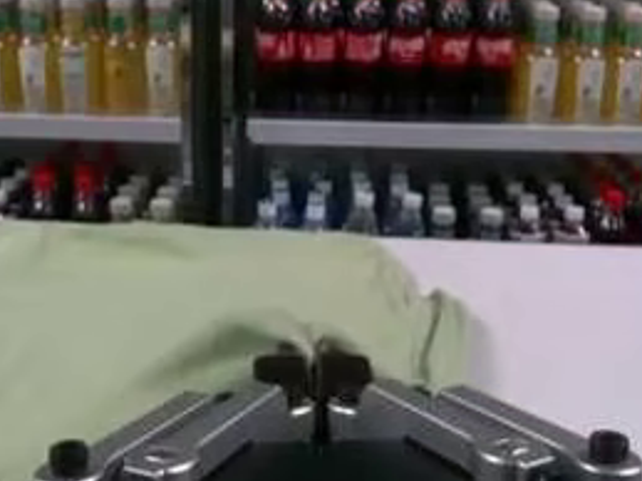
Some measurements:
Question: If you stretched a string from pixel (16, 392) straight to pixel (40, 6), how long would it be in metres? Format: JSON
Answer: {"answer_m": 1.06}

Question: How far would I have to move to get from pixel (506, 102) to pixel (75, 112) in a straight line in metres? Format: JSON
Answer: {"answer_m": 0.73}

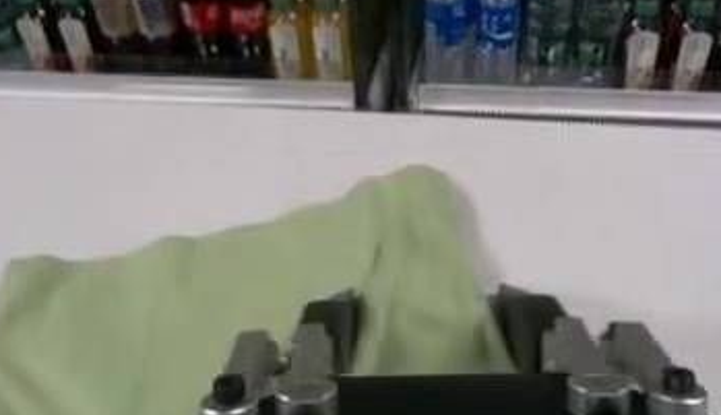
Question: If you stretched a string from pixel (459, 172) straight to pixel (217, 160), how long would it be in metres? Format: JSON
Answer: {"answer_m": 0.10}

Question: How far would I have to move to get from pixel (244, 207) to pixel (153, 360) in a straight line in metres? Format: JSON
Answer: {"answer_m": 0.07}

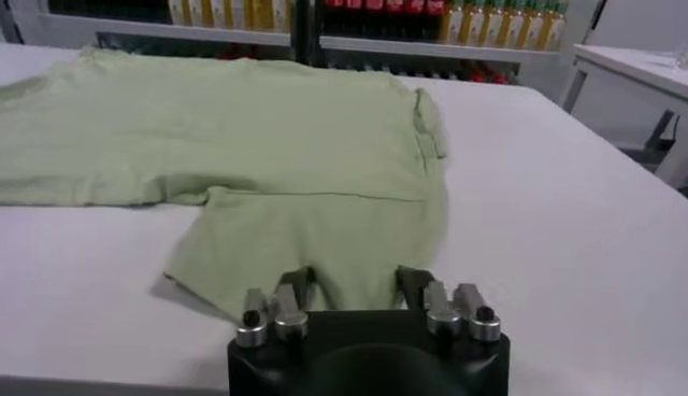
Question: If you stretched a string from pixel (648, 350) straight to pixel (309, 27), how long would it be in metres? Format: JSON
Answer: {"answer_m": 1.22}

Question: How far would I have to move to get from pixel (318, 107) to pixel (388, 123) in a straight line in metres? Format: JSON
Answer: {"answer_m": 0.10}

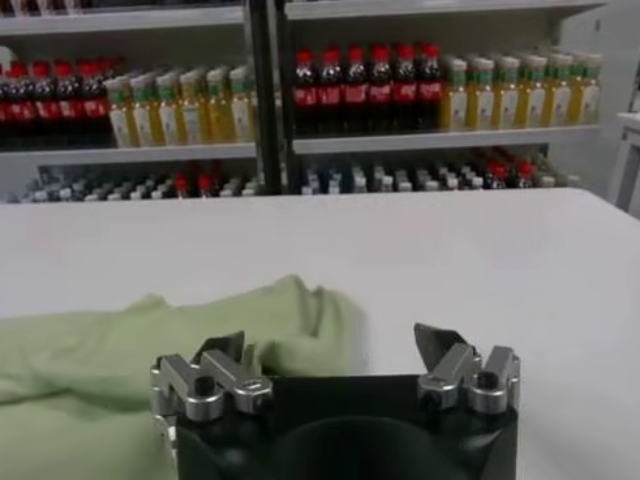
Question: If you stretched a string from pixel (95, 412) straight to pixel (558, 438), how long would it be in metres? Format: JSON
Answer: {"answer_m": 0.25}

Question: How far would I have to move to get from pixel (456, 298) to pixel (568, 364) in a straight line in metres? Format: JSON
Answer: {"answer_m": 0.09}

